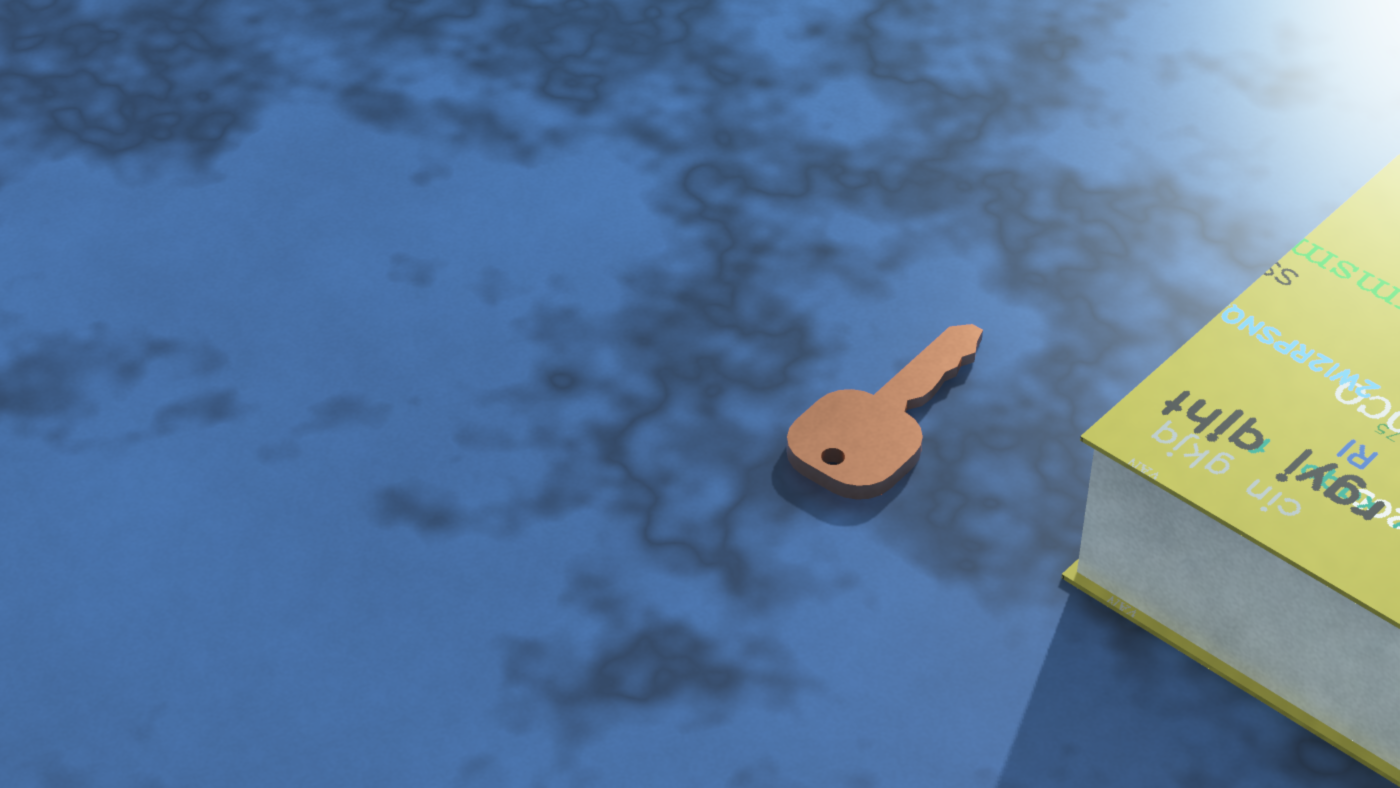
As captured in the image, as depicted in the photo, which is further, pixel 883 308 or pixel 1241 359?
pixel 883 308

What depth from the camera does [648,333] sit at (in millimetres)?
546

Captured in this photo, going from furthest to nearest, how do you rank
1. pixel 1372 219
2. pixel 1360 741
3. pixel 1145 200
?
1. pixel 1145 200
2. pixel 1372 219
3. pixel 1360 741

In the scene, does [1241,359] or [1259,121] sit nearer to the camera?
[1241,359]

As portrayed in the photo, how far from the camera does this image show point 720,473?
1.713ft

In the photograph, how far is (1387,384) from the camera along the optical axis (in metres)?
0.493

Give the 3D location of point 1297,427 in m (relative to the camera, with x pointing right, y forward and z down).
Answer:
(0.092, 0.485, 0.005)

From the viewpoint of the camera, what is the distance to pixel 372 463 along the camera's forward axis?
1.716 feet

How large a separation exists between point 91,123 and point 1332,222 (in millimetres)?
228

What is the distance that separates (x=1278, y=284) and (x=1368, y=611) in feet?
0.222

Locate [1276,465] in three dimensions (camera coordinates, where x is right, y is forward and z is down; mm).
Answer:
(88, 480, 11)

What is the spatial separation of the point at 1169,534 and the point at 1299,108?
13.7cm

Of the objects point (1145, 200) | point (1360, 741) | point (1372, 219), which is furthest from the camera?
point (1145, 200)

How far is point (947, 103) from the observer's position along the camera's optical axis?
0.592 m

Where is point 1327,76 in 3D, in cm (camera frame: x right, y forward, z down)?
(11.9, 59.9, -6.0)

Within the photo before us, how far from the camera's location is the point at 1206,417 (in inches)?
19.17

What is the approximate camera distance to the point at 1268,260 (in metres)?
0.561

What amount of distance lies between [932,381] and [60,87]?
0.179 metres

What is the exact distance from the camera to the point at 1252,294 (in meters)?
0.507

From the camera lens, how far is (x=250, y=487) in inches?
20.42

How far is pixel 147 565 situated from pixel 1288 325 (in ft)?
0.612

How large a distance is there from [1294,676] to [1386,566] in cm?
2.7
